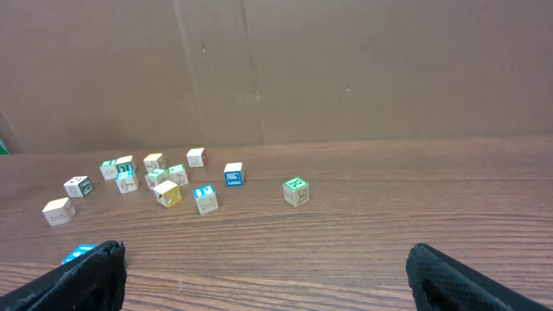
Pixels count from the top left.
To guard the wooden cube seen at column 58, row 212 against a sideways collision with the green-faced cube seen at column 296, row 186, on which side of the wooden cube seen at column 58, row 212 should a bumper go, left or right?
Right.
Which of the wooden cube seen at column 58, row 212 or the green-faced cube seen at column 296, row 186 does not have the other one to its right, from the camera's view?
The green-faced cube.
